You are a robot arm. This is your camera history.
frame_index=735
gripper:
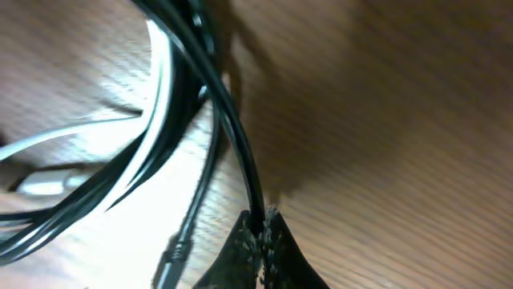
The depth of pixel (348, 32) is 9 cm.
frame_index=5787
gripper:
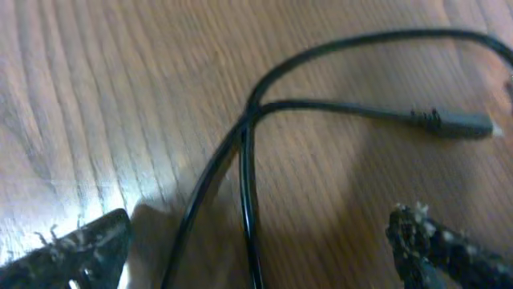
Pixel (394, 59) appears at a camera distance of 12 cm.
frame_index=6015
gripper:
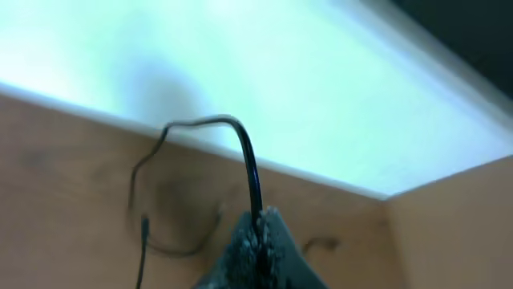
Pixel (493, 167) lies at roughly 63 cm from the camera.
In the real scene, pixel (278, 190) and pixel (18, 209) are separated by 46 cm, point to point.
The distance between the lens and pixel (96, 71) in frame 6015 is 36 cm.
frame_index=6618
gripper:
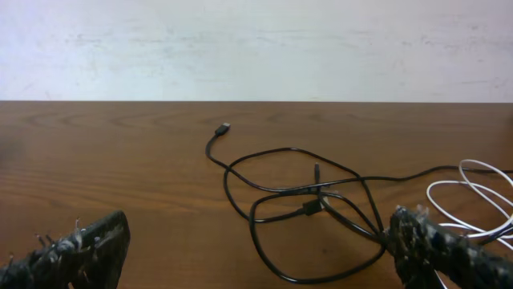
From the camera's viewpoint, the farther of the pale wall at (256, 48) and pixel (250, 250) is the pale wall at (256, 48).
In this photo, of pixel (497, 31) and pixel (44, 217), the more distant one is pixel (497, 31).
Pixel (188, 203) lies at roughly 33 cm from the camera.
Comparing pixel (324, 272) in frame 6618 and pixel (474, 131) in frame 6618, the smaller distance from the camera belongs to pixel (324, 272) in frame 6618.
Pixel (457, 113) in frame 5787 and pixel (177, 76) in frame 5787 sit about 13 cm from each other.
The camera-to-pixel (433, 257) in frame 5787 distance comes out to 7 cm.
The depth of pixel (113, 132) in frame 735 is 10 cm.
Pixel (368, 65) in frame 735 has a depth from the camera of 9 cm.
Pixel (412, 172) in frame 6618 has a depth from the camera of 38 cm.
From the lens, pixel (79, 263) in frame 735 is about 12 cm away.
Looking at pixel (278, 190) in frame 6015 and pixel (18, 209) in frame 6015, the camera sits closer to pixel (18, 209) in frame 6015.
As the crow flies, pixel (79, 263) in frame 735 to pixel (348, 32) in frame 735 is 15 cm.
